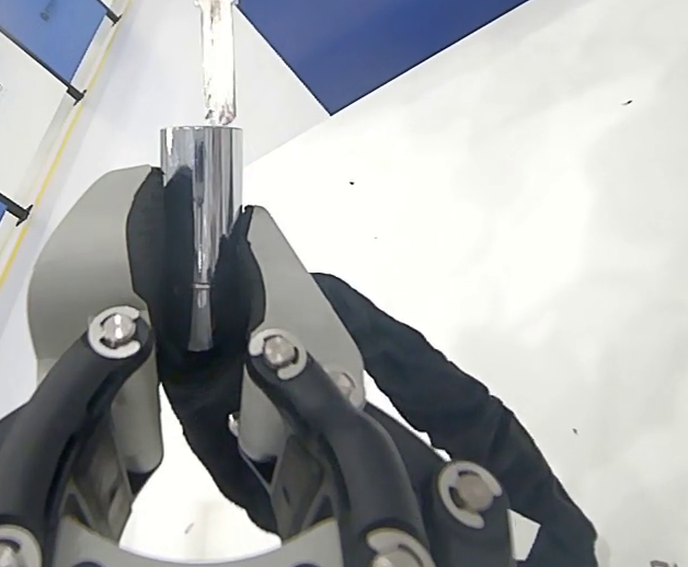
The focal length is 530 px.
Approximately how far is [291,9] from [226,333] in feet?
2.062

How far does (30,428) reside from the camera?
0.065 m

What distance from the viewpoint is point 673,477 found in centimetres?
32.8

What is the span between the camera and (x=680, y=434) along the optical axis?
33.7cm

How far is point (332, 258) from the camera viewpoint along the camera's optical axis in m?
0.557

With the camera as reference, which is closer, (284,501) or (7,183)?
(284,501)

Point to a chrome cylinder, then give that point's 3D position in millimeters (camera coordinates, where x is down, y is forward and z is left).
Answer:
[201, 160], at (-26, 107, 30)

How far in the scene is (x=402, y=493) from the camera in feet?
0.244

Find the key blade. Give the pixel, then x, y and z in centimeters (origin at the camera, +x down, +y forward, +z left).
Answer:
(218, 55), at (-5.3, 11.5, 2.8)

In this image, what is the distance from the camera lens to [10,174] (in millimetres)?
3143

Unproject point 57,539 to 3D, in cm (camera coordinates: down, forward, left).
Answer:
(3.2, 6.0, 3.4)

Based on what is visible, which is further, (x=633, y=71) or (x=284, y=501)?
(x=633, y=71)

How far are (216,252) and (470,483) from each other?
62mm

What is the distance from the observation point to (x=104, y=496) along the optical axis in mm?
77

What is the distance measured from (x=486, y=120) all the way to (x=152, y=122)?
2.525m

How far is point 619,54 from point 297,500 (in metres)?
0.526

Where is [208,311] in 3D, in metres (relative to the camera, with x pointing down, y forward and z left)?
(0.006, 0.112, 0.029)

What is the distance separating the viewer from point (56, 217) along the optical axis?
2.783m

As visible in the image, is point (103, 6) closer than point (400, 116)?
No
